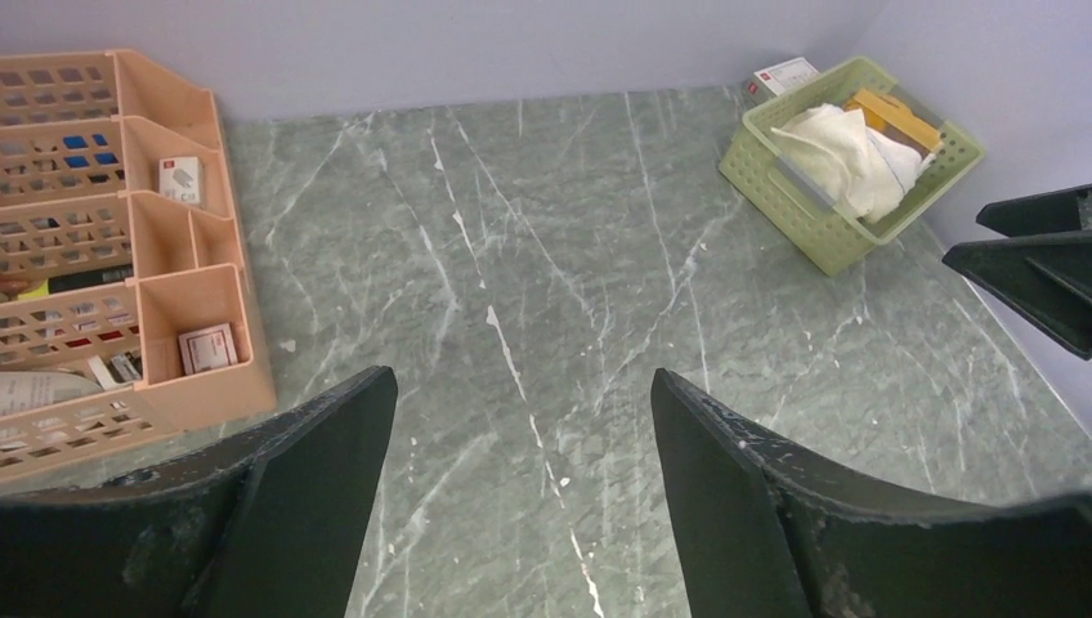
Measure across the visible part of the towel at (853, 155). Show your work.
True size ≈ 15.7 cm
Edge pixels: (801, 114), (904, 195)
Apparent size = √((904 − 801)² + (195 − 114)²) = 131 px
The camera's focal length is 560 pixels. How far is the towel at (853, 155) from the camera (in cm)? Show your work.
Distance = focal length × true size / apparent size = 560 × 15.7 / 131 = 67.1 cm
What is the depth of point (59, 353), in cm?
40.5
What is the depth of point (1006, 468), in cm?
56.6
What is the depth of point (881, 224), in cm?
69.6
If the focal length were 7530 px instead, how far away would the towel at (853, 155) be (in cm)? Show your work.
Distance = focal length × true size / apparent size = 7530 × 15.7 / 131 = 902.5 cm
